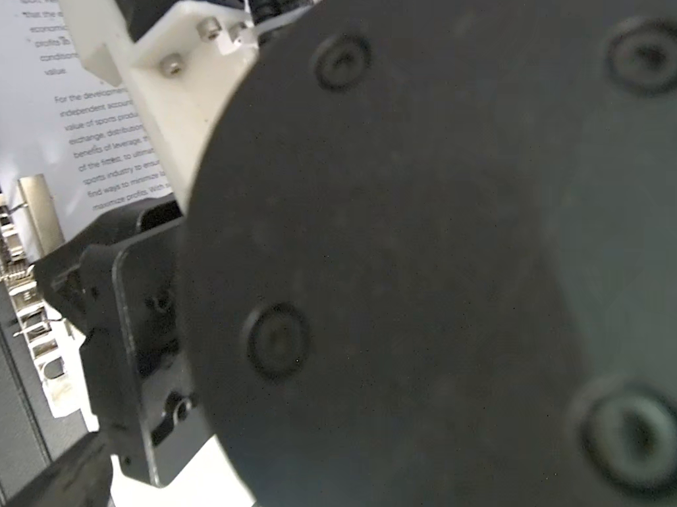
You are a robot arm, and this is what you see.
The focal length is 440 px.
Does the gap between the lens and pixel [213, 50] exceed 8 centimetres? yes
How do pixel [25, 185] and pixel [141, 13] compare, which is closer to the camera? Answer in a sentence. For pixel [25, 185] versus pixel [141, 13], closer to the camera is pixel [141, 13].
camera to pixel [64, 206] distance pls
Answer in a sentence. The estimated depth of pixel [64, 206] from the camera is 22.1 centimetres.
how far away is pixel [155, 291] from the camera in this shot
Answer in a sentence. The scene depth at pixel [155, 291] is 11.9 centimetres.
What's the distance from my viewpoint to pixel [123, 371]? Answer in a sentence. Looking through the camera, pixel [123, 371] is about 11.7 centimetres away.
